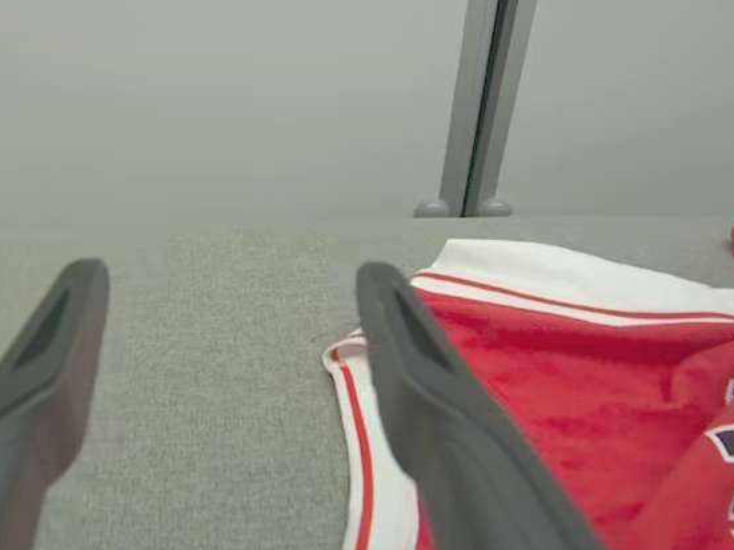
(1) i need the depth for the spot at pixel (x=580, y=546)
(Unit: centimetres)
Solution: 6.8cm
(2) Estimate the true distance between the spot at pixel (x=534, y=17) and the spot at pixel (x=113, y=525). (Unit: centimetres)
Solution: 62.4cm
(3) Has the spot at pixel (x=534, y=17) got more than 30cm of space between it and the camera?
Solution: Yep
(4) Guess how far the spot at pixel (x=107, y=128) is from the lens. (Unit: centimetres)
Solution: 65.2cm
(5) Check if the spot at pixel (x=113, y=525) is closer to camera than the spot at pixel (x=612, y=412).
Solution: Yep
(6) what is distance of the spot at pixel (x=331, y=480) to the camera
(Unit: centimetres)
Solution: 24.1cm
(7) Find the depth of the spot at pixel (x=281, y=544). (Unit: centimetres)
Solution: 21.7cm
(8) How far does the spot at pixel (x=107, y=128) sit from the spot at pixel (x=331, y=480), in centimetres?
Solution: 53.7cm
